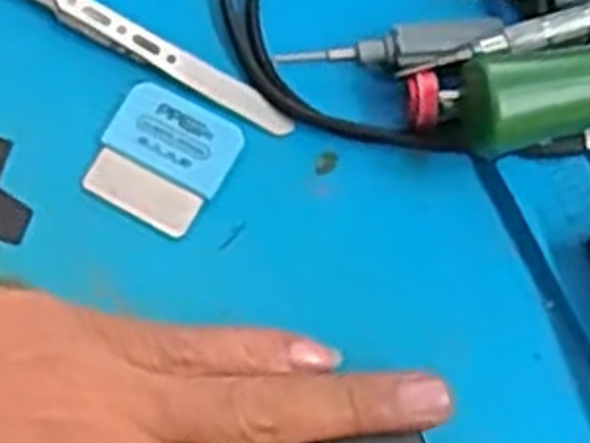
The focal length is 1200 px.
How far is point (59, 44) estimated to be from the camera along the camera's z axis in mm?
382

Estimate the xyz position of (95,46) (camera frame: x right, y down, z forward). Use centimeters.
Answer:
(-6.4, -5.6, 38.3)

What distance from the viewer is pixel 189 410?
1.040ft

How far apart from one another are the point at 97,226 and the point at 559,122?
14.0 centimetres

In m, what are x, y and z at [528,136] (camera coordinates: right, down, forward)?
(0.068, -0.025, 0.356)

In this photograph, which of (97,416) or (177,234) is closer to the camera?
(97,416)

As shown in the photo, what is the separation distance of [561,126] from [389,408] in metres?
0.098

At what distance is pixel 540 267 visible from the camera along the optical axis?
36.8 centimetres

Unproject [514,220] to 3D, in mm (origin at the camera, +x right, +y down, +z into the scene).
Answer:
(67, 0, 373)

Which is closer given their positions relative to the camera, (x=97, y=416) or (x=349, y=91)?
(x=97, y=416)

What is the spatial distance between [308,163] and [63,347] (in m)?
0.104

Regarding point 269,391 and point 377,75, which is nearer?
point 269,391

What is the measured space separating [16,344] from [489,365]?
5.52 inches

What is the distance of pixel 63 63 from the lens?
1.250 feet

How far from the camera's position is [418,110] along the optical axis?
371 millimetres

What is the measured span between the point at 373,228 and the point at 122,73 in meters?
0.093

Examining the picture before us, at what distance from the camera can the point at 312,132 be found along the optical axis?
1.245 feet

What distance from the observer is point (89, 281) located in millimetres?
357

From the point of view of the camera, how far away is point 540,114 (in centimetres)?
35.1

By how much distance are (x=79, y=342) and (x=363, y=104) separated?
124 mm

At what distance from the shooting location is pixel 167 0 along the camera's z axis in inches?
15.87
